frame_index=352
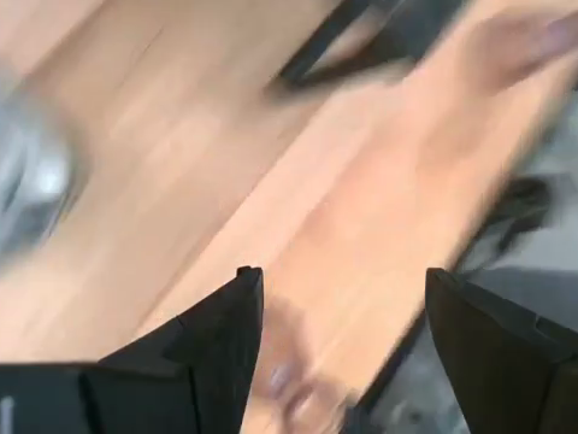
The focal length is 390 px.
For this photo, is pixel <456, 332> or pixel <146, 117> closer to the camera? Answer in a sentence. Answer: That would be pixel <456, 332>.
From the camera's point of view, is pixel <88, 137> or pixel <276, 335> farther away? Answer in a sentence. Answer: It's pixel <276, 335>.
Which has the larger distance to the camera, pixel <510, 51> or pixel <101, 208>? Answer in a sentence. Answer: It's pixel <510, 51>.
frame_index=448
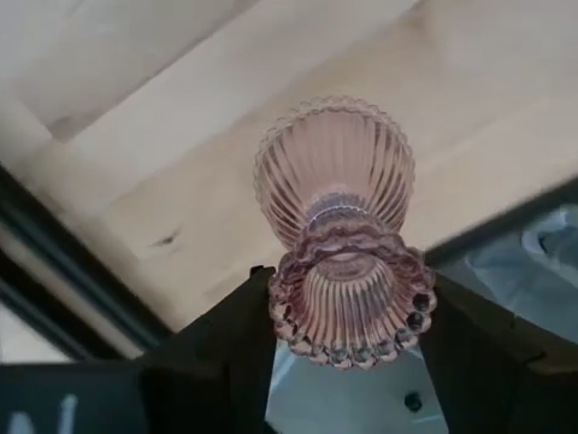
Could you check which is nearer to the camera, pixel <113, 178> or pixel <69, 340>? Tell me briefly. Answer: Closer: pixel <113, 178>
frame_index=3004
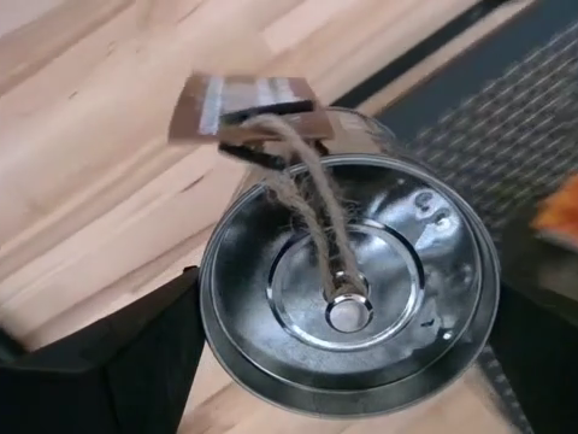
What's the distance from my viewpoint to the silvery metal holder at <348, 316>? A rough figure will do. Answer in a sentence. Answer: I'd estimate 4 in.
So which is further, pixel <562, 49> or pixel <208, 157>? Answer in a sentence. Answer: It would be pixel <208, 157>.
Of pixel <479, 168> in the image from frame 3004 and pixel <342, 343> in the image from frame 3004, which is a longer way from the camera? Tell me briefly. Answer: Pixel <479, 168> in the image from frame 3004, by depth.
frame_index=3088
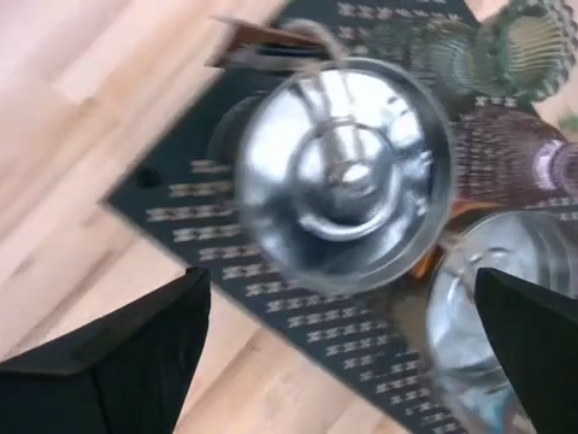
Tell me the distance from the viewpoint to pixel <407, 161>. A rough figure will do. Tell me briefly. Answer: About 5 in.
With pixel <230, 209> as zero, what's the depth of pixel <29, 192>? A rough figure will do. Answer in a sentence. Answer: It's 4 in farther away.
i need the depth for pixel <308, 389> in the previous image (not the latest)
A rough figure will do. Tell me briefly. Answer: Estimated at 4 in.
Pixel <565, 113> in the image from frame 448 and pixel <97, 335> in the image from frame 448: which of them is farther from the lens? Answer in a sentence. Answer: Pixel <97, 335> in the image from frame 448 is more distant.
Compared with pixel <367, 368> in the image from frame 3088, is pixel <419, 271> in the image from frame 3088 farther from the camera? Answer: Nope
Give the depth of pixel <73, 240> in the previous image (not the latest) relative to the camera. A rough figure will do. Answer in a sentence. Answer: That's 14 in.
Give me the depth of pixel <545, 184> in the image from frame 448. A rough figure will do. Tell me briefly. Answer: Close to 10 in.
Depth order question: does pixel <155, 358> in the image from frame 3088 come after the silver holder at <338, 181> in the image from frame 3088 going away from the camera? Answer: Nope
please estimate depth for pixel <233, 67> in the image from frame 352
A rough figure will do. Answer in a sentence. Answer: The depth is 10 in.
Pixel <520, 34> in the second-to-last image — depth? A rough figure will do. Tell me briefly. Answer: 8 in, roughly.
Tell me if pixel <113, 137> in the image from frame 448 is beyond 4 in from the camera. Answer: Yep
